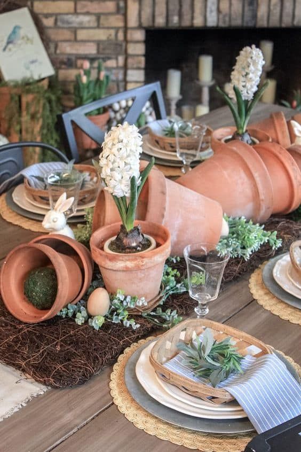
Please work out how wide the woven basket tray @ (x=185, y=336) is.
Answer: 0.23 m
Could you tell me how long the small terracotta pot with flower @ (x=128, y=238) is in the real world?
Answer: 0.36 m
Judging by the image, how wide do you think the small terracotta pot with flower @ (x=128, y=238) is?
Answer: 0.15 m
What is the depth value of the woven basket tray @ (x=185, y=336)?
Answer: 1.92 m
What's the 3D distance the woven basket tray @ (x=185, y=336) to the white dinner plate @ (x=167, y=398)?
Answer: 0.17 m
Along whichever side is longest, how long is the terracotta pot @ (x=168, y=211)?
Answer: 0.30 m
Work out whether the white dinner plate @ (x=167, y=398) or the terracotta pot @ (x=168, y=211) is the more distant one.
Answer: the terracotta pot
